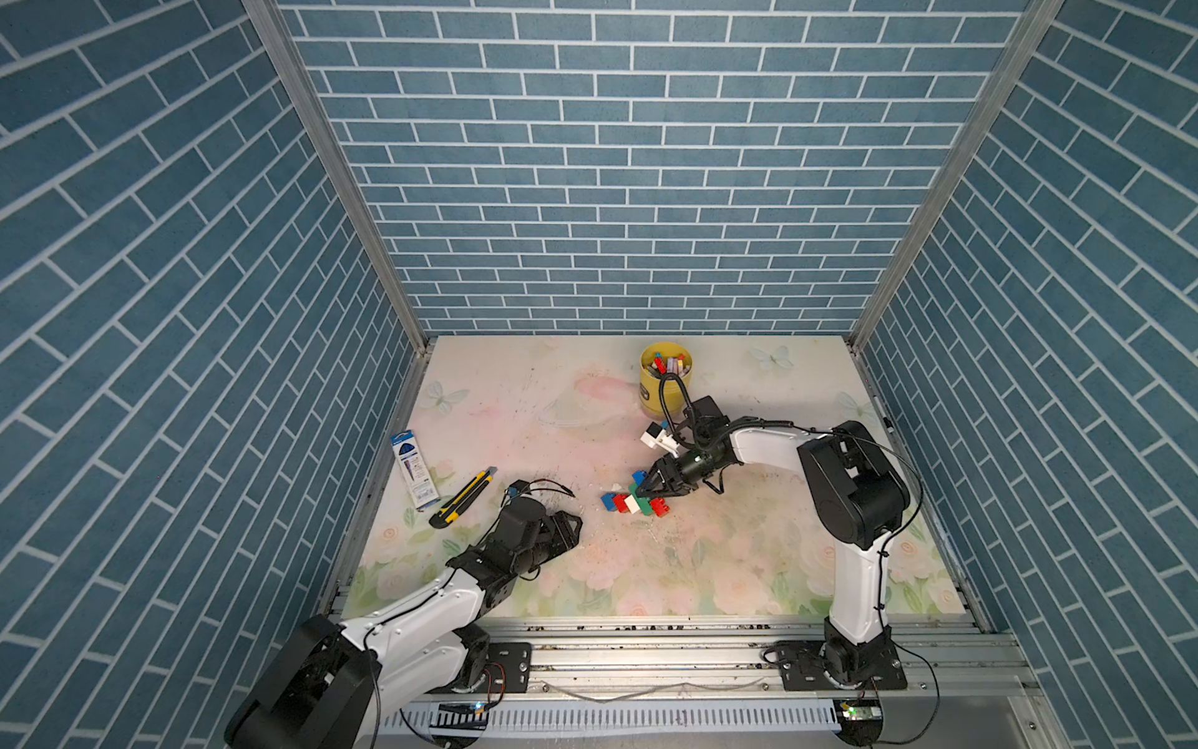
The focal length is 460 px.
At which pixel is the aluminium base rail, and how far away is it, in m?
(591, 675), 0.752 m
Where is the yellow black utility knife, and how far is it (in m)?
(449, 512), 0.908 m
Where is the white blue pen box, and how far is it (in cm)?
(418, 478), 95.9 cm
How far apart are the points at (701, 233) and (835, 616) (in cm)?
77.0
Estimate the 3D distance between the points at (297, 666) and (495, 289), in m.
0.869
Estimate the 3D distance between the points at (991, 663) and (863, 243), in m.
0.842
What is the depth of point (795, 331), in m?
1.266
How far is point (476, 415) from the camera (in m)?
1.083
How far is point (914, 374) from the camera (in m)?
1.048
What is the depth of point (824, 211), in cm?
98.7
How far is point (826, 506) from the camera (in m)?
0.560
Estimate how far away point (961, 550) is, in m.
0.912
